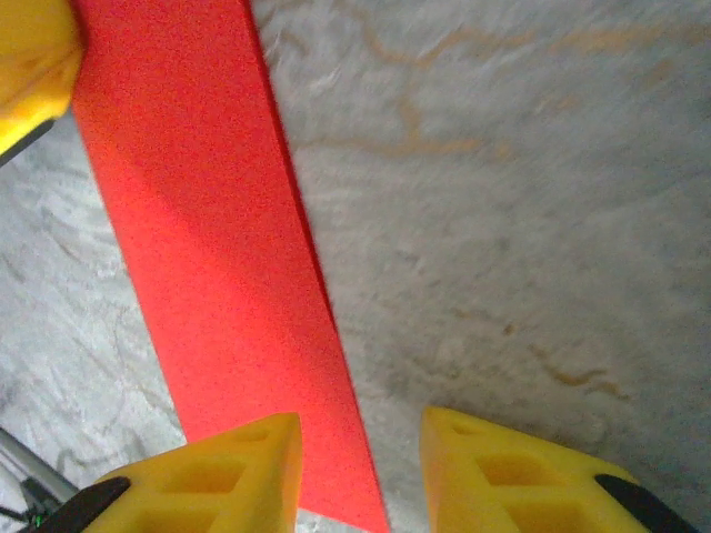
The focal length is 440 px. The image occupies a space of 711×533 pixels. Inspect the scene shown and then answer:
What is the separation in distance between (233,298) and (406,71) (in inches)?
3.11

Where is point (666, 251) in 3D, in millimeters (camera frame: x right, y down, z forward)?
(43, -2, 60)

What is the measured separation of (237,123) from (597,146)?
0.252 feet

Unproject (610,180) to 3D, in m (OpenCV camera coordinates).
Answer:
(0.036, -0.012, 0.061)

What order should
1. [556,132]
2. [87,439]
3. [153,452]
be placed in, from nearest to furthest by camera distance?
1. [556,132]
2. [153,452]
3. [87,439]

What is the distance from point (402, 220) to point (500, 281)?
22 mm

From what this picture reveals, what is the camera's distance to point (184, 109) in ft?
0.37

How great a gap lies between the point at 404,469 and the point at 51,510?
47.3 cm

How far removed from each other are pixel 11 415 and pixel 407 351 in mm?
490

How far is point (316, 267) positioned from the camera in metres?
0.10

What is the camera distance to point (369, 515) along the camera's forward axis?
0.12 metres

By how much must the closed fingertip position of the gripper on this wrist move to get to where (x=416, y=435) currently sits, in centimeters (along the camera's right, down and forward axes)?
(1.2, 0.3, 0.5)

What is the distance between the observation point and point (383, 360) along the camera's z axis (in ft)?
0.32

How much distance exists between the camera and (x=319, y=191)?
0.10 metres

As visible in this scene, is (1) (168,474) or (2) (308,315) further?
(2) (308,315)

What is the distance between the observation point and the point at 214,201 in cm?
11.7

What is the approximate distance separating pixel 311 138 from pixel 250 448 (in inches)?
2.44

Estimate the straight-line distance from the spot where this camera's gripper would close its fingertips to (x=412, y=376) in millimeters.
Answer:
16

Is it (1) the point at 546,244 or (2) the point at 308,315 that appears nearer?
(1) the point at 546,244

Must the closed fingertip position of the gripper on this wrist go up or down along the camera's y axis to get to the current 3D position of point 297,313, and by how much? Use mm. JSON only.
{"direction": "up", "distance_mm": 24}

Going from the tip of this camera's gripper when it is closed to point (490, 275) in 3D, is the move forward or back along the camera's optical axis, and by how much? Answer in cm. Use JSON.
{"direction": "back", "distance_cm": 1.7}

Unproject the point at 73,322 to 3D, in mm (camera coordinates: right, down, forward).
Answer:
(-147, 29, 223)

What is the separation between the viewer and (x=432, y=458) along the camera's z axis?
3.19 inches

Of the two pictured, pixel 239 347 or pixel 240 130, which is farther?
pixel 239 347

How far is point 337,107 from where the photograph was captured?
3.39 inches

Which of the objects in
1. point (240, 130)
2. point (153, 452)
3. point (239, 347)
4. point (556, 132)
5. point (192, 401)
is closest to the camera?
point (556, 132)

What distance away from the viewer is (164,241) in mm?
138
